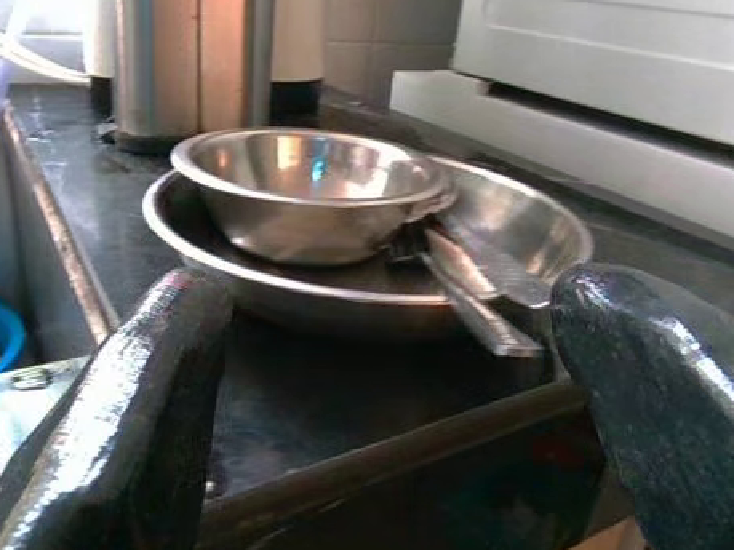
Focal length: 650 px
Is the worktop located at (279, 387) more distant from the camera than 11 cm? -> yes
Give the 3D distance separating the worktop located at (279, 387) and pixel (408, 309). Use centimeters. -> ~4.6 cm
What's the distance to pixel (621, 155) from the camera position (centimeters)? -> ~47.4 cm
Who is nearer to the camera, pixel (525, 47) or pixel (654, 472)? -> pixel (654, 472)
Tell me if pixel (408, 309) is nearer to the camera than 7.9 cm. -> no
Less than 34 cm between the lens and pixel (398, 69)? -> no
